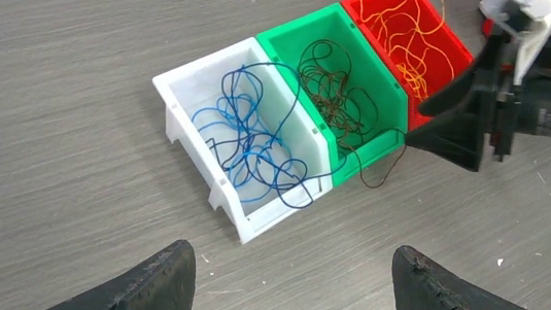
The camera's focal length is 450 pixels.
From the jaws, how far left or right is the white bin seen at (187,84) in metres? Just the number. Count right as positive. -0.110
Tell me the along-axis distance from the gripper's tips to the white bin seen at (187,84). Report lengths in metres. Just the number. 0.297
